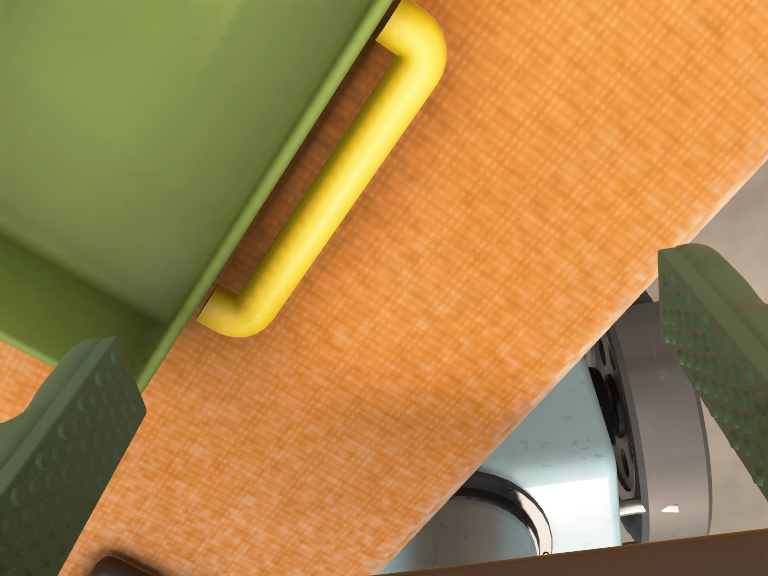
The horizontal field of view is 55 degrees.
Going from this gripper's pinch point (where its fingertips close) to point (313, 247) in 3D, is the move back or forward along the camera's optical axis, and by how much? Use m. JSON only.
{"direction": "forward", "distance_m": 0.037}

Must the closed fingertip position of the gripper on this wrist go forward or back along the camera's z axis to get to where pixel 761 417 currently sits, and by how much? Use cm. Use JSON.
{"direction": "back", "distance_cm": 5.0}

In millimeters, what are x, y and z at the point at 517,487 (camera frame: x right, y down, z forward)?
(133, 199, 728)

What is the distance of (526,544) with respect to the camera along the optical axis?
69.9 cm

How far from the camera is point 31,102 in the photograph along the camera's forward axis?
203 mm

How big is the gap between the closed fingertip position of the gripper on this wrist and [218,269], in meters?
0.050

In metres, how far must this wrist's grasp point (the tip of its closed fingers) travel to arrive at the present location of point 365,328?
0.083

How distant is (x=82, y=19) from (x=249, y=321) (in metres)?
0.091

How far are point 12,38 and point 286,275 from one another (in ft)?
0.321

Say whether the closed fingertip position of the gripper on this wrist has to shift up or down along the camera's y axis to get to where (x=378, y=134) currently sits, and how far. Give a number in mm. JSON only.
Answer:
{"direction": "up", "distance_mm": 47}

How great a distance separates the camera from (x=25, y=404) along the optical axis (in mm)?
251

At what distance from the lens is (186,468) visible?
262mm

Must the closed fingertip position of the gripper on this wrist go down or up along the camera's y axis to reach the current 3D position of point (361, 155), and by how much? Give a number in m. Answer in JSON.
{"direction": "up", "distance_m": 0.042}

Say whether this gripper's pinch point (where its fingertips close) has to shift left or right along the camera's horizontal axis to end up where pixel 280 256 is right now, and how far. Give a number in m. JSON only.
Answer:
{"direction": "left", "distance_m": 0.027}

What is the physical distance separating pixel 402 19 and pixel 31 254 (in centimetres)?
13.2

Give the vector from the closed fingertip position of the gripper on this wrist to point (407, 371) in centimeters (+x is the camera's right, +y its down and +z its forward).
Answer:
(0.7, 1.8, 8.9)

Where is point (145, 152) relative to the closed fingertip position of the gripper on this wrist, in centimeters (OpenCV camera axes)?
(-6.9, -4.9, 5.6)

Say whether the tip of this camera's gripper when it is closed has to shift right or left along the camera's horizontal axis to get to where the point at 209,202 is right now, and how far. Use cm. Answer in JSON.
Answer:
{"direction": "left", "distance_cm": 5.2}

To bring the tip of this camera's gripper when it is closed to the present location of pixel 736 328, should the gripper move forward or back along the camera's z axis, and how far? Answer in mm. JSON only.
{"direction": "back", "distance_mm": 40}

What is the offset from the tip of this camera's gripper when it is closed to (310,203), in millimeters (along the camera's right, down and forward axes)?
(-19, -31, 33)
